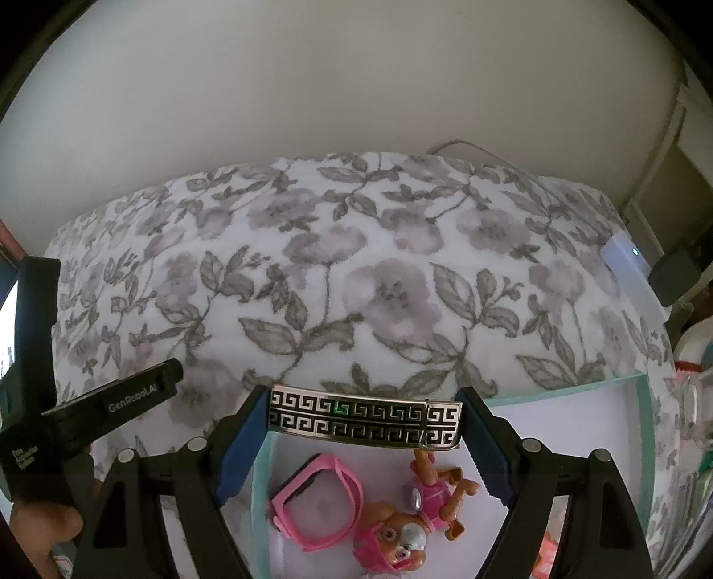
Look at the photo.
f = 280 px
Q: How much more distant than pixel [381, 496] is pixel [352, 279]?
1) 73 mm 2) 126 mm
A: 1) 73 mm
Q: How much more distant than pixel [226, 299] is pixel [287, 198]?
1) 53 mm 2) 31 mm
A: 1) 53 mm
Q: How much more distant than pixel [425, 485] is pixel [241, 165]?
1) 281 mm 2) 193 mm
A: 2) 193 mm
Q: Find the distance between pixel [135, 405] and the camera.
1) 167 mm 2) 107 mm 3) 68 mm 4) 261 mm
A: 2) 107 mm
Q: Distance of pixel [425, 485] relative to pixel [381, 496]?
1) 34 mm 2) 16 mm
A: 1) 34 mm
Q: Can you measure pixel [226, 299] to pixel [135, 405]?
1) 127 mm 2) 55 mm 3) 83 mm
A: 1) 127 mm
